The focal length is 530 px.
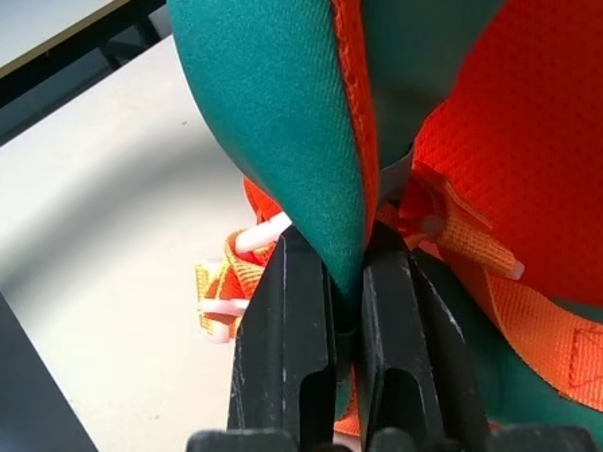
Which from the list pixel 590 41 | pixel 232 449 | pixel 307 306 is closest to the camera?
pixel 232 449

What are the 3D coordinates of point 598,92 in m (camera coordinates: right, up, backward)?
(0.075, 0.034, -0.134)

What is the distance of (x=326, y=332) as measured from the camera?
0.274 feet

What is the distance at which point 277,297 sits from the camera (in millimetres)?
92

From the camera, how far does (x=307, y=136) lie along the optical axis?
0.09 metres

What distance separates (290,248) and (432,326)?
0.099ft

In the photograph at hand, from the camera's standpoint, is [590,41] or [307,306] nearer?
[307,306]

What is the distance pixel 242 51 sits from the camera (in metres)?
0.08

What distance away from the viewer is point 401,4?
7.6cm

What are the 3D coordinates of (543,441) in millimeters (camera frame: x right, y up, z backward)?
(28, -25, -63)

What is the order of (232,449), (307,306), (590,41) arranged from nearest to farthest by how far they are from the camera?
(232,449) < (307,306) < (590,41)

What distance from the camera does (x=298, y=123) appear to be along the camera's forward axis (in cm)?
8.6

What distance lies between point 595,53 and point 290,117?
0.294 feet

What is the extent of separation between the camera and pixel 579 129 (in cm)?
14.2

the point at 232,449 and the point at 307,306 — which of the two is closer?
the point at 232,449

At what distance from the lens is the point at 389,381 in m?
0.08

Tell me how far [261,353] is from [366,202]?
0.03 meters

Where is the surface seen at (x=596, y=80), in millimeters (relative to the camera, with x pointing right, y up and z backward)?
(74, 37, -133)

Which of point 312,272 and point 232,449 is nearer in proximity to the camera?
point 232,449

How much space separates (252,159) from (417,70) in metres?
0.03

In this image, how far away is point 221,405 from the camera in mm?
246

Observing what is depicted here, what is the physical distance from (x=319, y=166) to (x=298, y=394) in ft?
0.12

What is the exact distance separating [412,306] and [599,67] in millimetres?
88
